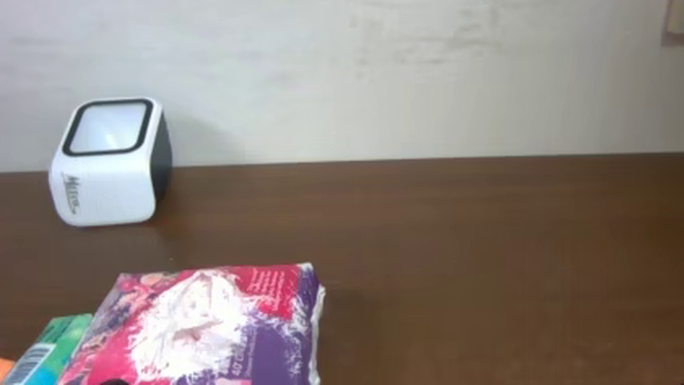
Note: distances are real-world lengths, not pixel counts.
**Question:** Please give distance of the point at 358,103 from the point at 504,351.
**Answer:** 35.2 centimeters

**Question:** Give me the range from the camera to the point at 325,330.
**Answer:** The depth is 36.6 centimeters.

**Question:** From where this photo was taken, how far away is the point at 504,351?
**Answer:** Around 33.3 centimeters.

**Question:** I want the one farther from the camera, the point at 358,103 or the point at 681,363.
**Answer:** The point at 358,103 sits farther back.

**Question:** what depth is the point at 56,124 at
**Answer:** I'd say 63.6 centimeters.

